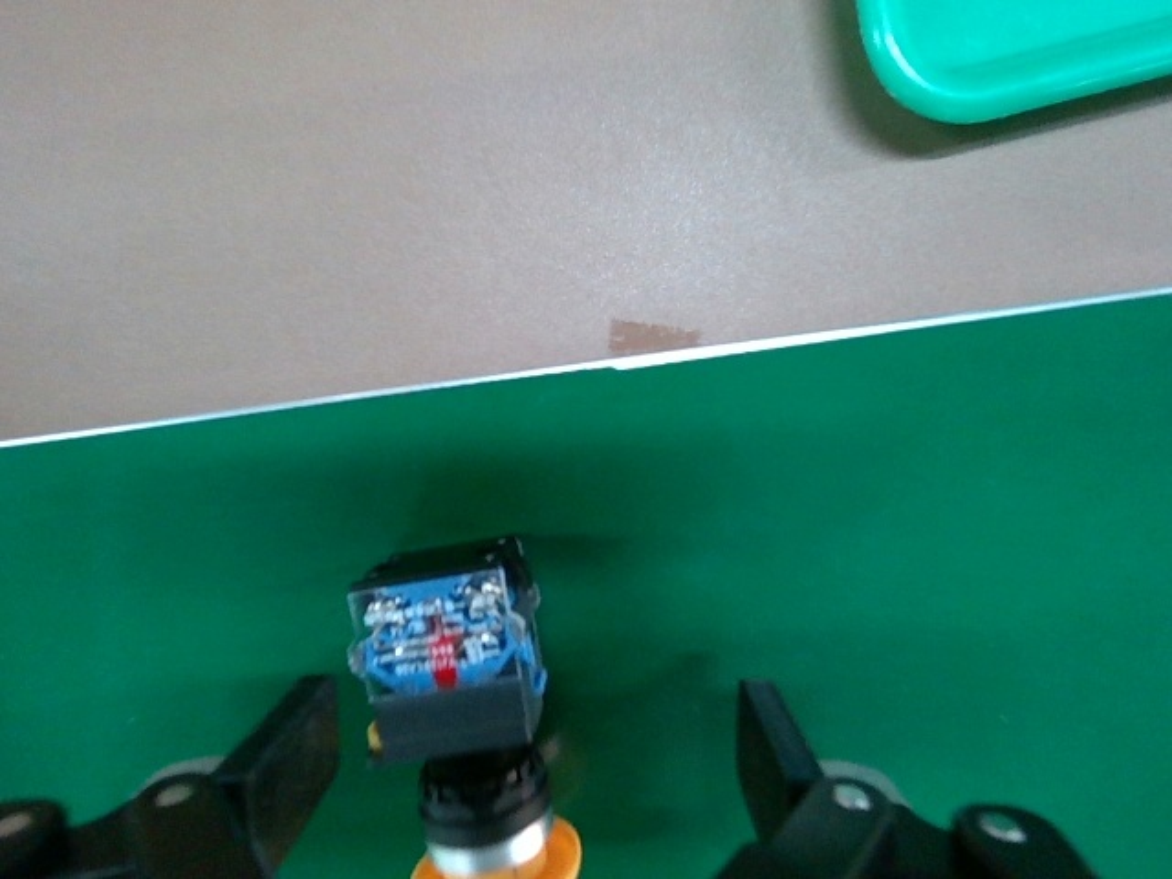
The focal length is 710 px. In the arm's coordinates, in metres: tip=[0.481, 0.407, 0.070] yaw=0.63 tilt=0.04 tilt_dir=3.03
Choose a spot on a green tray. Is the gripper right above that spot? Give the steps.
Green tray: pixel (954, 59)
Spot straight below the gripper: (543, 700)
Gap right in the picture ≈ 0.124 m
Gap up in the picture ≈ 0.172 m
Picture right, in the arm's axes = (cos(yaw), sin(yaw)) = (cos(0.63), sin(0.63)) = (0.808, 0.589)
Picture up, in the arm's axes = (-sin(yaw), cos(yaw)) = (-0.589, 0.808)
Move = gap right · picture right + gap up · picture up = 0.124 · (0.808, 0.589) + 0.172 · (-0.589, 0.808) = (-0.001, 0.212) m
Goal = tip + move = (0.481, 0.407) + (-0.001, 0.212) = (0.480, 0.619) m
Distance to move = √((-0.001)² + 0.212²) = 0.212 m
Lined up (within 0.02 m)? 0.212 ≥ 0.02, so no
